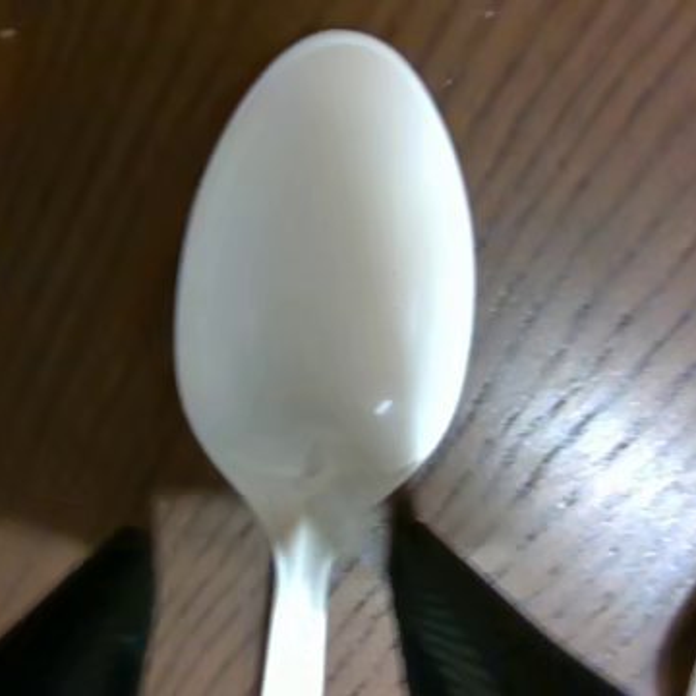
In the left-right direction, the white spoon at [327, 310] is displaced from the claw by 0.9 cm to the right.
